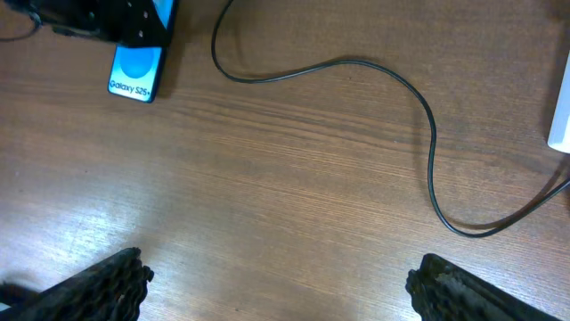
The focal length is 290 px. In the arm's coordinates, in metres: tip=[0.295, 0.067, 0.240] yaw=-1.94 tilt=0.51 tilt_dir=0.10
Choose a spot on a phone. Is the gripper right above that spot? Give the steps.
Phone: pixel (137, 62)
Spot straight below the gripper: (336, 194)
Offset right in the picture: about -0.257 m
Offset up in the picture: about 0.170 m
Picture right, in the arm's axes = (cos(yaw), sin(yaw)) = (cos(-1.94), sin(-1.94)) = (-0.361, -0.933)
Picture up, in the arm's axes = (-sin(yaw), cos(yaw)) = (0.933, -0.361)
Move = offset right * picture right + offset up * picture up = -0.257 * (-0.361, -0.933) + 0.170 * (0.933, -0.361) = (0.251, 0.178) m
Goal = tip + move = (0.295, 0.067) + (0.251, 0.178) = (0.546, 0.245) m
Length of the move = sqrt(0.251^2 + 0.178^2) = 0.308 m
Lined up (within 0.02 m)? 0.308 >= 0.02, so no
